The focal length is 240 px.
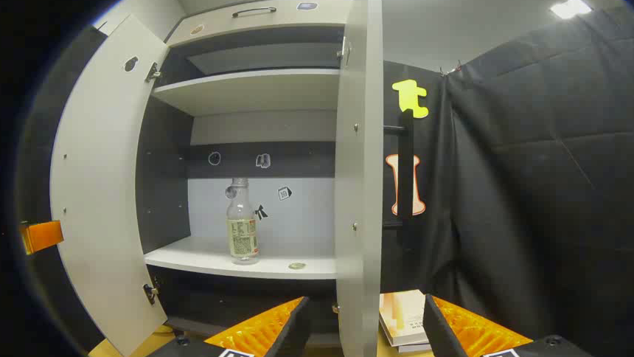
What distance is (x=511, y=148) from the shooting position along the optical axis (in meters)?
0.679

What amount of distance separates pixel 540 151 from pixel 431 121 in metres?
0.631

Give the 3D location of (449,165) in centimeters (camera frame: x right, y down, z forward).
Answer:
(65.2, -8.7, 103.3)

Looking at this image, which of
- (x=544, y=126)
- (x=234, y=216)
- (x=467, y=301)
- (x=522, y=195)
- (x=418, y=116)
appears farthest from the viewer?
(x=418, y=116)

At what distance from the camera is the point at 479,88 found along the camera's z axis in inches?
34.04

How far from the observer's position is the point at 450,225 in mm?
956

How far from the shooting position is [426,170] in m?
1.034

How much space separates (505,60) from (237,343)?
49.35 inches

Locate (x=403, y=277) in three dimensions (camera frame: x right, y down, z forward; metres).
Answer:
(0.381, 0.515, 0.926)

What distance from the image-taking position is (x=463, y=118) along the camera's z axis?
3.257 feet

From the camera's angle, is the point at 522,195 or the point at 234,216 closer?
the point at 234,216

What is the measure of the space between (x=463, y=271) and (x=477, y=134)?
0.746 metres

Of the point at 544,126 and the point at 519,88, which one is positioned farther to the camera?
the point at 519,88

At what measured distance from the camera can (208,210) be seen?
2.316ft

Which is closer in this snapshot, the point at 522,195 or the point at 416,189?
the point at 522,195

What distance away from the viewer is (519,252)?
1.913 feet

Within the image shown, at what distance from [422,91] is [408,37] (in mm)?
613

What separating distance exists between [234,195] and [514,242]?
933 millimetres

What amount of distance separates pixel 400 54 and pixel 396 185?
3.339 feet

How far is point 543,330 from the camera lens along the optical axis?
0.349 meters

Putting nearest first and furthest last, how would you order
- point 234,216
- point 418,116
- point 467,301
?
1. point 234,216
2. point 467,301
3. point 418,116

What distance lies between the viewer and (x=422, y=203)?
0.995 m

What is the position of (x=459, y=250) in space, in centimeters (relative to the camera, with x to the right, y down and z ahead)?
(65.4, 37.7, 89.3)
